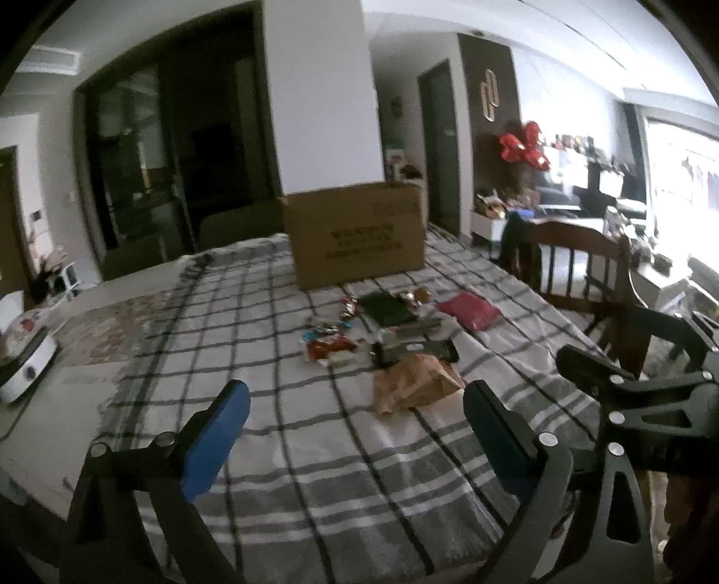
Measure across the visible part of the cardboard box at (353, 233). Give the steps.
Physical size: about 21.7 cm
Endpoints: (290, 243), (422, 223)
Apparent size = sqrt((422 - 290)^2 + (243 - 223)^2) = 134 px
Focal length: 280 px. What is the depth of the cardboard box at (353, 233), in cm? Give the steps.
Distance = focal length * physical size / apparent size = 280 * 21.7 / 134 = 45.3 cm
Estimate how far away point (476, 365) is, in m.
0.266
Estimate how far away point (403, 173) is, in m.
3.570
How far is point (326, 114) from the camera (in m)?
1.264
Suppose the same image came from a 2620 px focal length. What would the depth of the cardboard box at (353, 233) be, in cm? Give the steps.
Distance = focal length * physical size / apparent size = 2620 * 21.7 / 134 = 424.3 cm
